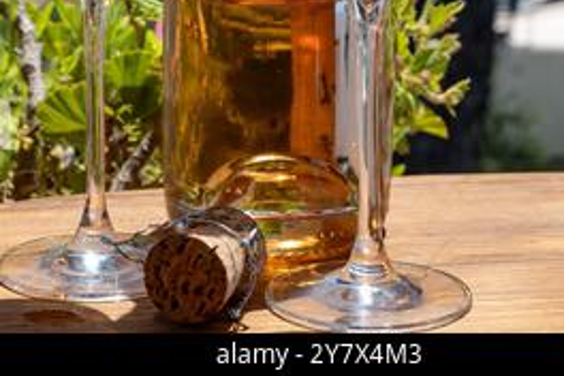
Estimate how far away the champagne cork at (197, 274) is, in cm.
172.0
